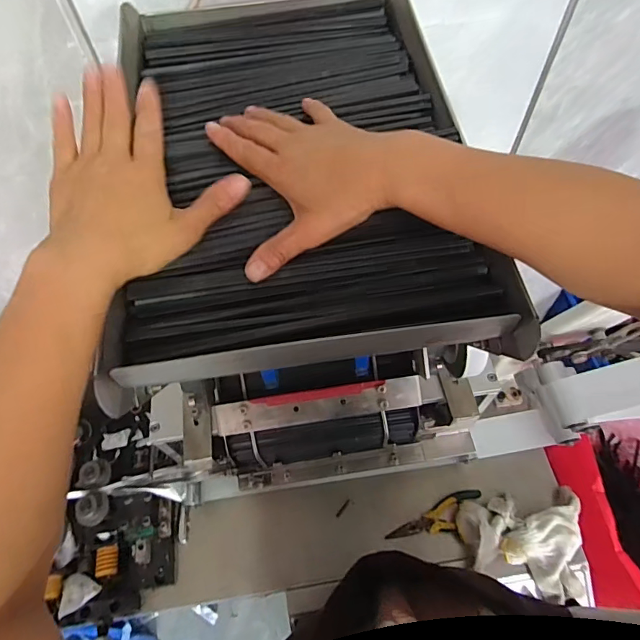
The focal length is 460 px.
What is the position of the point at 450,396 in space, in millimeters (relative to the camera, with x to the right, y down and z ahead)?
(186, 110, 652)

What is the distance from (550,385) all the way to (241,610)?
3.172 ft

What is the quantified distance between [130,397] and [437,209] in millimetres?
229

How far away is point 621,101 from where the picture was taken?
79.4cm

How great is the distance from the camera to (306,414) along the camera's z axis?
0.580m

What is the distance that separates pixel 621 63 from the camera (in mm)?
732

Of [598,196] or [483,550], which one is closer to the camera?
[598,196]

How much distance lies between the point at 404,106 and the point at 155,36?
28.5cm

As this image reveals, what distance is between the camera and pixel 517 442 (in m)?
0.755

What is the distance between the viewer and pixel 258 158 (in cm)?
32.3

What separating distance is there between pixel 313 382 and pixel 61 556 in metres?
0.431

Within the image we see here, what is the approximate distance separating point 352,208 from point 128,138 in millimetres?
166

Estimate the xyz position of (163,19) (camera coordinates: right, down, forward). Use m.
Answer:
(-0.161, -0.311, 0.472)

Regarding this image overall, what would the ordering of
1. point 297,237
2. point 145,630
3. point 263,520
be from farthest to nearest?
point 145,630, point 263,520, point 297,237

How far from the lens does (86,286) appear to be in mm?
258

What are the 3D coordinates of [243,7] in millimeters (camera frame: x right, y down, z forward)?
(-81, -330, 482)

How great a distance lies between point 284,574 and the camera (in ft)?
2.340

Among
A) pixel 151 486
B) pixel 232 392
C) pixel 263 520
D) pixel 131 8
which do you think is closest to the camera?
pixel 131 8

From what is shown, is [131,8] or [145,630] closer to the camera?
[131,8]

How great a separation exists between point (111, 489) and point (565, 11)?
855 mm

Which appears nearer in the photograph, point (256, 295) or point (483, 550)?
point (256, 295)

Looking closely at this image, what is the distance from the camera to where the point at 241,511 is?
73.4cm

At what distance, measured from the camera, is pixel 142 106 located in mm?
326
